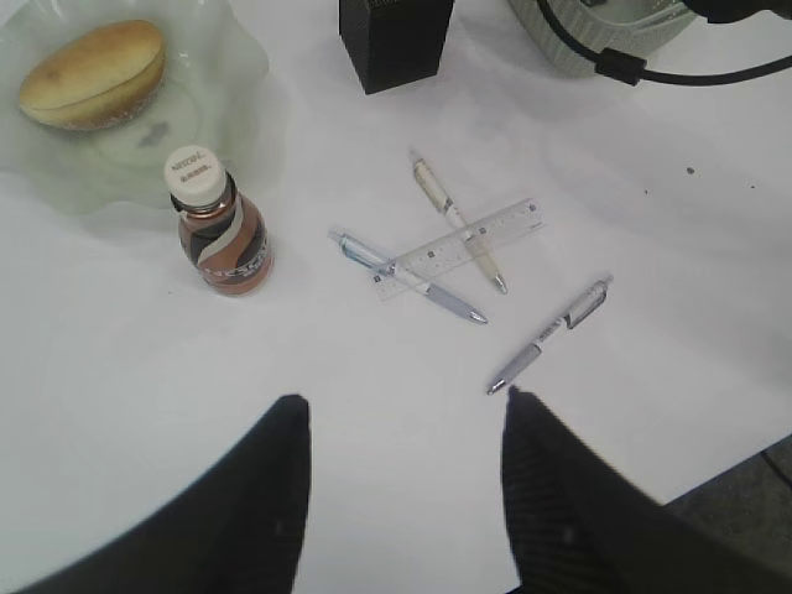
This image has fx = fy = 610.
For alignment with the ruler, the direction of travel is right.
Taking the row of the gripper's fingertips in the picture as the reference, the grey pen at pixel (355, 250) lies above it.
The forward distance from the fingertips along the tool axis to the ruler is 40 cm.
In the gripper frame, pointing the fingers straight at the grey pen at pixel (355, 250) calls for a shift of 4 cm to the left and 9 cm down.
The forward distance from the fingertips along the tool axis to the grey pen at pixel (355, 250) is 38 cm.
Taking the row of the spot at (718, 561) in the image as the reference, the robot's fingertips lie above it.
